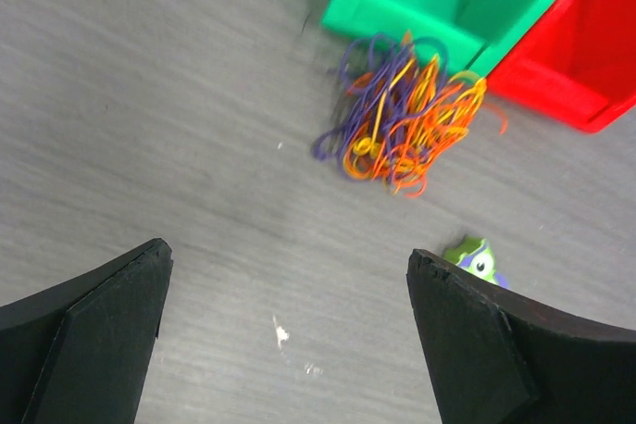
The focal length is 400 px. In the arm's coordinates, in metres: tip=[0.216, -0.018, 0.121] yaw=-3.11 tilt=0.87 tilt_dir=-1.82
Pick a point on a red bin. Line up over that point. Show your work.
Red bin: pixel (600, 51)
Going straight down, the gripper lands at: (234, 225)
Error right in the picture ≈ 0.287 m
Error up in the picture ≈ 0.134 m
Picture right, in the arm's axes = (cos(yaw), sin(yaw)) = (cos(-3.11), sin(-3.11)) = (-1.000, -0.032)
Picture up, in the arm's axes = (-sin(yaw), cos(yaw)) = (0.032, -1.000)
Move = error right · picture right + error up · picture up = 0.287 · (-1.000, -0.032) + 0.134 · (0.032, -1.000) = (-0.283, -0.143) m
New position = tip + move = (0.216, -0.018) + (-0.283, -0.143) = (-0.067, -0.161) m
Distance to move = √((-0.283)² + (-0.143)²) = 0.317 m
Lined up before moving (within 0.02 m)? 0.317 ≥ 0.02, so no
